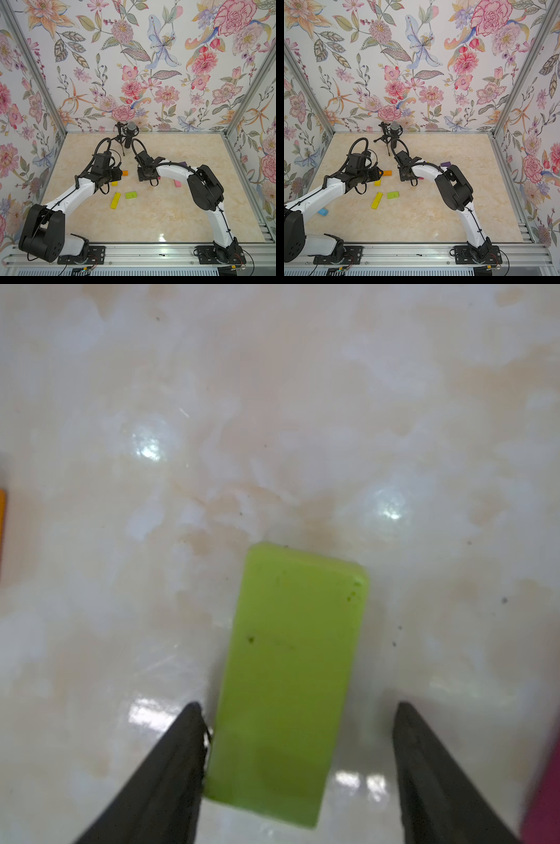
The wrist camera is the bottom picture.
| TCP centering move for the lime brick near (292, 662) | 0 inches to the left, 1 inch up. |
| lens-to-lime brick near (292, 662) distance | 3 inches. |
